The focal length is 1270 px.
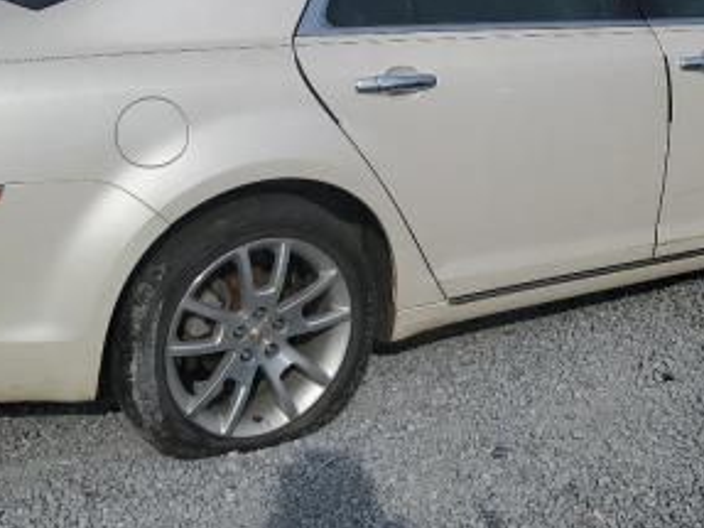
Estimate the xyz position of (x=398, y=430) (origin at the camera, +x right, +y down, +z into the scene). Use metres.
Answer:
(0.13, 0.47, 3.65)

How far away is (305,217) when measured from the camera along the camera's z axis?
11.0 ft

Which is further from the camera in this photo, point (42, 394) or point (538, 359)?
point (538, 359)

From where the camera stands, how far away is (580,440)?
3624 mm

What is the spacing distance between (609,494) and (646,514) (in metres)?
0.12

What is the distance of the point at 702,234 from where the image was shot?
4.18 meters

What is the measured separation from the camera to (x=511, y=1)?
3.74m

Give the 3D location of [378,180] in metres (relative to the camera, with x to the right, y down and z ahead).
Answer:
(0.07, -0.23, 3.44)

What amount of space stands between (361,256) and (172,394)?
24.5 inches

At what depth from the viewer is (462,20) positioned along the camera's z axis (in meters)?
3.62

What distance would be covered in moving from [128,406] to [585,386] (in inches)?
55.5

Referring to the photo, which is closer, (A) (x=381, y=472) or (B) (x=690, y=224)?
(A) (x=381, y=472)

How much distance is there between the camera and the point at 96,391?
3.32 metres

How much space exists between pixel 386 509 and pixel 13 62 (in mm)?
1445

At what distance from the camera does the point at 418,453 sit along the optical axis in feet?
11.6

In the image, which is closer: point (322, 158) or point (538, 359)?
point (322, 158)

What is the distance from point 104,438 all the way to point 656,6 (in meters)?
2.13

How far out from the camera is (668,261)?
4.16 meters

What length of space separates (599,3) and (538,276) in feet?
2.85

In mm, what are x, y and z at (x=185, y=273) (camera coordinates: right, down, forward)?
(-419, 22, 3237)

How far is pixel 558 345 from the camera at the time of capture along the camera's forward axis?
13.8 feet
